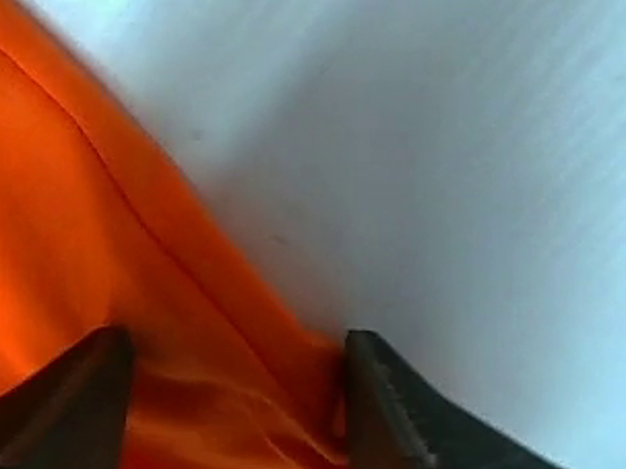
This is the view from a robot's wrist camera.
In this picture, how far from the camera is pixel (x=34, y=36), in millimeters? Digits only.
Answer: 113
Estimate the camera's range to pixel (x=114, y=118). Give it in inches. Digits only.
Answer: 4.7
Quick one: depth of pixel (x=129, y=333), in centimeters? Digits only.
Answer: 13.5
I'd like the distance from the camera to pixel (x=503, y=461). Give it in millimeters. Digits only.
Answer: 86
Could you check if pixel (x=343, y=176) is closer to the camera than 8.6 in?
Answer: Yes.
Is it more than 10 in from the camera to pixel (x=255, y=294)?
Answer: No.
